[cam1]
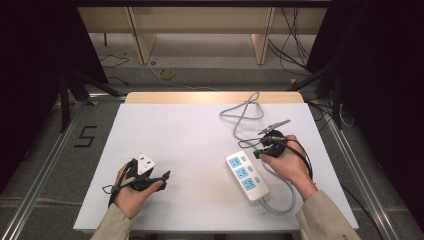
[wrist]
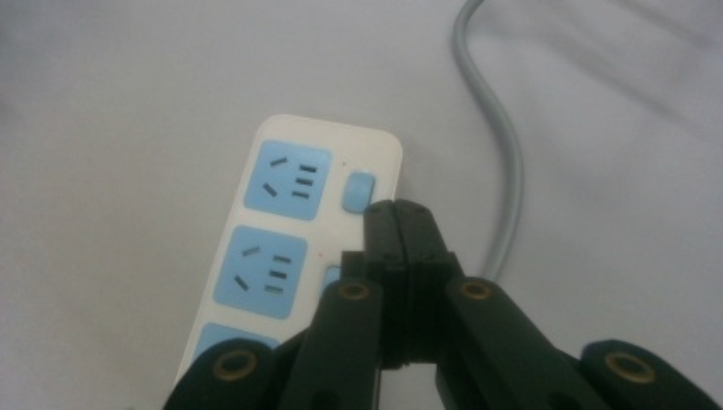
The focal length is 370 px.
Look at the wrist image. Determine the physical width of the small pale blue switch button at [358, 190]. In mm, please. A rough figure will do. About 12 mm.
